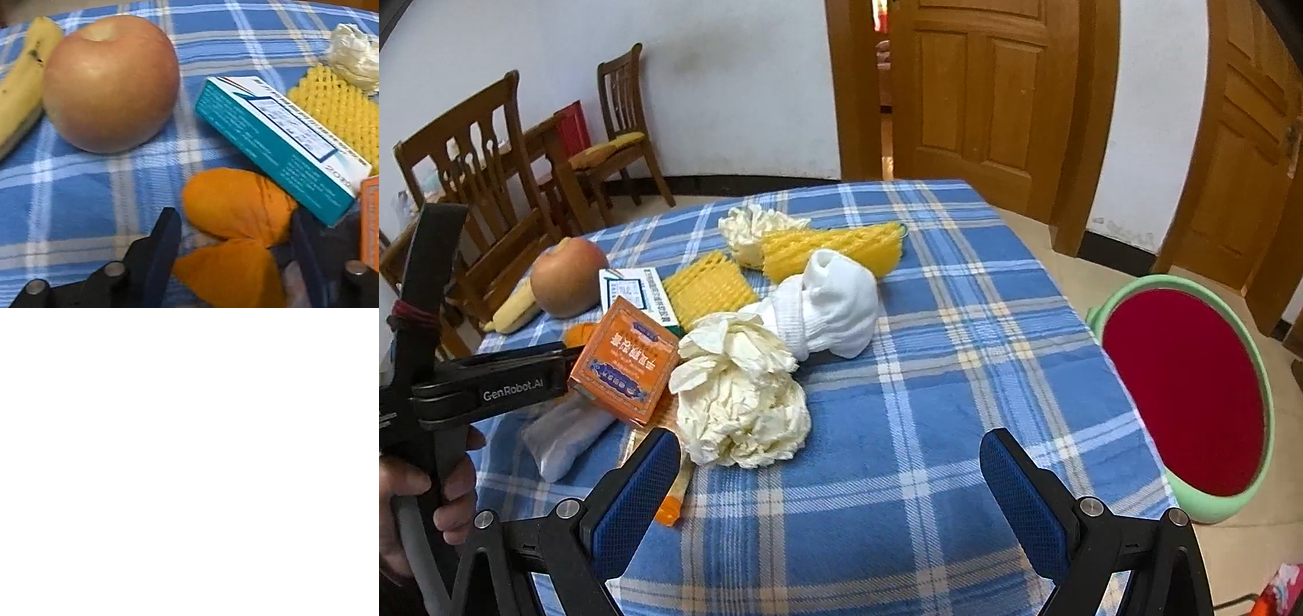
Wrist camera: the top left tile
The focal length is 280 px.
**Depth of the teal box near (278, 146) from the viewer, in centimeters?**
11.2cm.

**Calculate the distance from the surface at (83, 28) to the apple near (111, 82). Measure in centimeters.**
4.0cm.

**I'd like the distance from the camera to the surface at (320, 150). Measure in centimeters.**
11.1cm.

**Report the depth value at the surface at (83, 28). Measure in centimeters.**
12.3cm.

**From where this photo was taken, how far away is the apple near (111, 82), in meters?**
0.111m.

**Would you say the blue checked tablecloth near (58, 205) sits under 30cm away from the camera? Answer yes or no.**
Yes.

